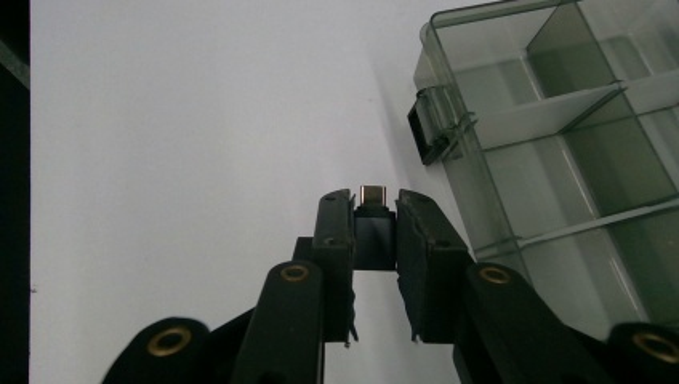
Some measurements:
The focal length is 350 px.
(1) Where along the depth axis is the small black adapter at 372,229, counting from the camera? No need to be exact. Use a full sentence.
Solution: The depth of the small black adapter at 372,229 is 9 cm.
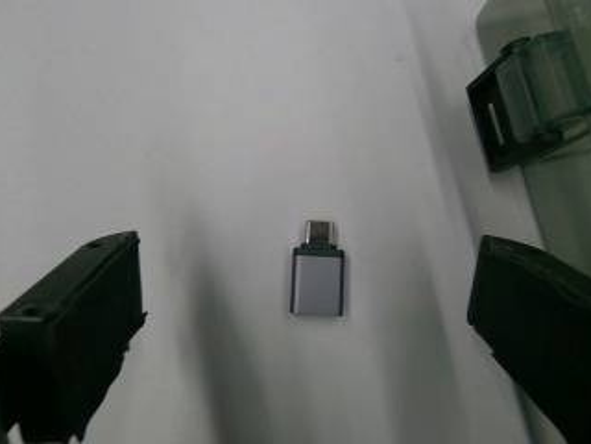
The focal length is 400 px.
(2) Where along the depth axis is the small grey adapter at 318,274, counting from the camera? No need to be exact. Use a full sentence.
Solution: The depth of the small grey adapter at 318,274 is 11 cm.
